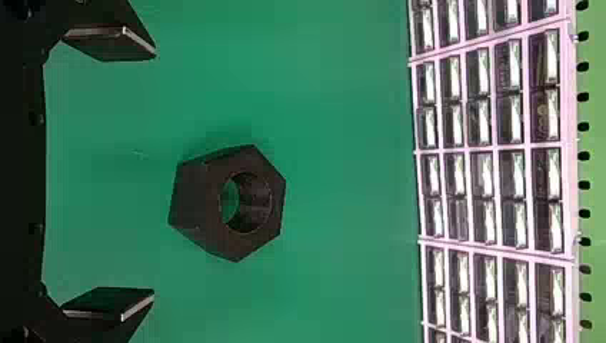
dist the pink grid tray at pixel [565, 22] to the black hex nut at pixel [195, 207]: 52 centimeters
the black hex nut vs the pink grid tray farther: The pink grid tray
